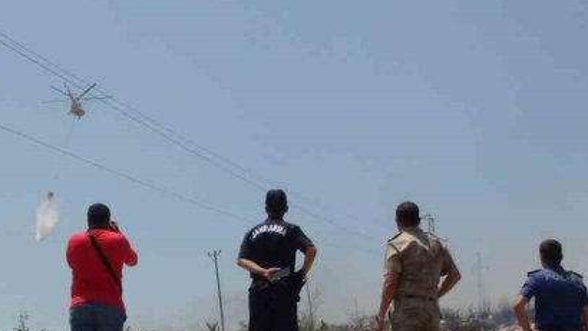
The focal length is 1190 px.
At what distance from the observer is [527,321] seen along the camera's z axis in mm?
10828

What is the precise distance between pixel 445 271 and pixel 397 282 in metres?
0.54

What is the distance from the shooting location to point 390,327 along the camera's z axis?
1022cm

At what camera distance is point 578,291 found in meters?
11.1

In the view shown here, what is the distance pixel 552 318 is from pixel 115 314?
4.04 m

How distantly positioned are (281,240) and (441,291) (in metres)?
1.42

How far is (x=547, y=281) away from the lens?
11045 millimetres

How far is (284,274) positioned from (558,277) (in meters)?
2.54

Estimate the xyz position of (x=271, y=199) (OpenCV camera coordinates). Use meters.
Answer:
(-0.20, 0.31, 10.77)

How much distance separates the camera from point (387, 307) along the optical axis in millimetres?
10191

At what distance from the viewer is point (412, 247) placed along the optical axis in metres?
10.1

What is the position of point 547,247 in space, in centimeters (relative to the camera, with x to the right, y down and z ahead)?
(230, 74, 1121)

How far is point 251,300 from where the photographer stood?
34.6 feet

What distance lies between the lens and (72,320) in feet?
37.1

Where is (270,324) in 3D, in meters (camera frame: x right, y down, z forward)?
(-0.21, 1.40, 10.51)

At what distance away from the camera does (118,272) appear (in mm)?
11406
